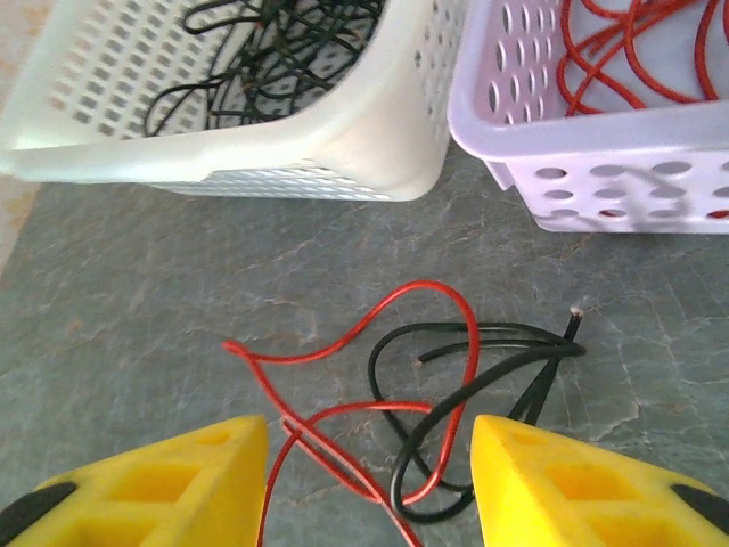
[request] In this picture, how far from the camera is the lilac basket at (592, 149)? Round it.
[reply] 10 centimeters.
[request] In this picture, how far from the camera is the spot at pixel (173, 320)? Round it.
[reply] 28 centimeters.
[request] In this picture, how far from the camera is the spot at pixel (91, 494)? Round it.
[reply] 6 centimeters.
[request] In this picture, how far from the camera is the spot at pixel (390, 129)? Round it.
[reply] 14 centimeters.
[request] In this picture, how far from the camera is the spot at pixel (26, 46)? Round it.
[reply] 51 centimeters.
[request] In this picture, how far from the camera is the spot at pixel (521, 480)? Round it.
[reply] 7 centimeters.
